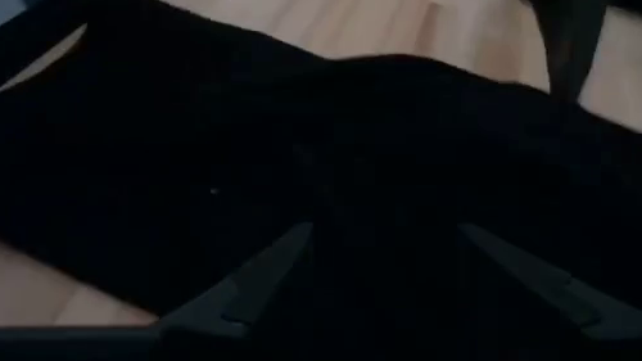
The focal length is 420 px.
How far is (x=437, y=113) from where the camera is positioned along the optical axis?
27.8 cm

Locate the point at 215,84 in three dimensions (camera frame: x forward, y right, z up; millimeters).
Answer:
(293, -72, 67)

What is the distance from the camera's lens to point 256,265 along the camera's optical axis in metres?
0.081

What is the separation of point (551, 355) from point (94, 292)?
0.209m

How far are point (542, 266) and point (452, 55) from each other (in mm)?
304

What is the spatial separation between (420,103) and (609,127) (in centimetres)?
14.8

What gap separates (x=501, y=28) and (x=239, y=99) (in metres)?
0.259

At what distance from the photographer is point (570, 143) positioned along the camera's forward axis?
0.276 metres

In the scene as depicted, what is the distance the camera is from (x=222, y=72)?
296mm

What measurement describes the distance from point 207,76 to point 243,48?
1.36 inches

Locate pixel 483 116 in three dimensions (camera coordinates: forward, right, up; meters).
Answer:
(0.277, 0.112, 0.044)

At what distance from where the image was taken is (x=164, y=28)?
31.4 cm

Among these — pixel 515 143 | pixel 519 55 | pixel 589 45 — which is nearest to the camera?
pixel 589 45

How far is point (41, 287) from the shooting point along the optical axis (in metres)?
0.212

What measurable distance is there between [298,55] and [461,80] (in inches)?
4.73

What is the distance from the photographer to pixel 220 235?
232 mm

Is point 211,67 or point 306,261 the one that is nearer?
point 306,261

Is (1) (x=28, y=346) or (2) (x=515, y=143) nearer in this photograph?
(1) (x=28, y=346)

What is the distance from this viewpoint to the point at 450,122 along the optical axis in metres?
0.275

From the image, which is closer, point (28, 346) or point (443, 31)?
point (28, 346)

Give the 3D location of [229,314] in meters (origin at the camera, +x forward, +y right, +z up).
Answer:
(0.062, -0.013, -0.020)

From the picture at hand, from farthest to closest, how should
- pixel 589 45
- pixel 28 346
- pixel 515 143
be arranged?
pixel 515 143, pixel 589 45, pixel 28 346

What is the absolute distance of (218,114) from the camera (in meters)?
0.284
